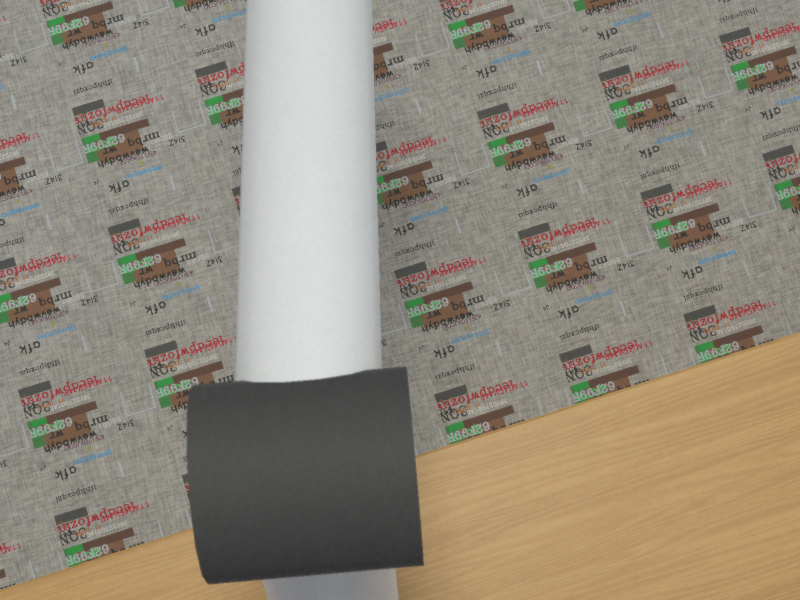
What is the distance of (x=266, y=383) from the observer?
0.636m

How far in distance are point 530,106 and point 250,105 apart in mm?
1379

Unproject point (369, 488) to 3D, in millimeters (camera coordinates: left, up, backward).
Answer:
(11, -71, -607)

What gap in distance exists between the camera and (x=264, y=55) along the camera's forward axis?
73.9 cm

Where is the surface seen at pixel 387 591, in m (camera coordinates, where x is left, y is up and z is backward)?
(0.006, -0.132, -0.732)

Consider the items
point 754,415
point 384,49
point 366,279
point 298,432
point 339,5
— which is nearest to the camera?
point 298,432

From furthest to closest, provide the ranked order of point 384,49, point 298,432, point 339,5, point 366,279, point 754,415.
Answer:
point 384,49 → point 754,415 → point 339,5 → point 366,279 → point 298,432

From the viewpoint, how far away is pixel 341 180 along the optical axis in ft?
2.284

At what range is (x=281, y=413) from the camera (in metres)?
0.618

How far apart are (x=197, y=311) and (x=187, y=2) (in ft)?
1.338

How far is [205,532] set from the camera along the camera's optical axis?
0.610 m

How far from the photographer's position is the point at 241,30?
6.889 ft

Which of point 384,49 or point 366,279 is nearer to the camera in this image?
point 366,279

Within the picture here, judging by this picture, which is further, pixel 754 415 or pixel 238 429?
pixel 754 415

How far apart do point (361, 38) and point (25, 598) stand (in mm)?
552

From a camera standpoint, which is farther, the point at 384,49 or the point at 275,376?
the point at 384,49

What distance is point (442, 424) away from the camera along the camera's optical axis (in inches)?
79.49

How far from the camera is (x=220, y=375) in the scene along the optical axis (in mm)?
2030

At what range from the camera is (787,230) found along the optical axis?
205.5 cm

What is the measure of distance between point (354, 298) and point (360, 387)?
0.052 m

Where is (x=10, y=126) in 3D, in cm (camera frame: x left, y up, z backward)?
(50.2, 22.3, -208.1)

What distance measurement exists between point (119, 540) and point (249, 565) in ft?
4.660

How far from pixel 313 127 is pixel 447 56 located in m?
1.410
